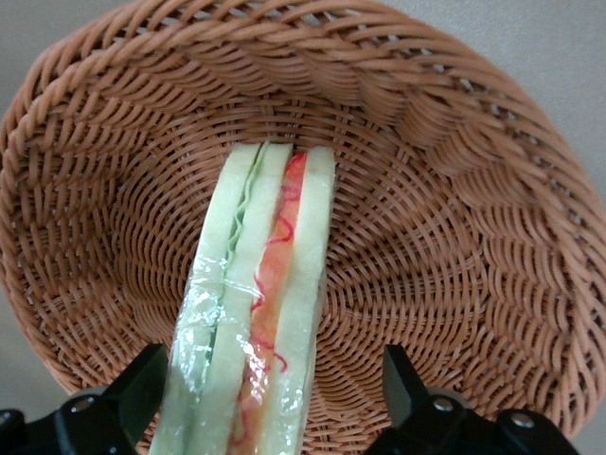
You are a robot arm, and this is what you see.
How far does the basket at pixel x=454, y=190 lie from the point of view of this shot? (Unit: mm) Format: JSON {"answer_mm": 168}
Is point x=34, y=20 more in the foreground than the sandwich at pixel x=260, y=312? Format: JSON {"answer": false}
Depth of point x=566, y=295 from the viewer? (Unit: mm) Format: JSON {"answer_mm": 139}
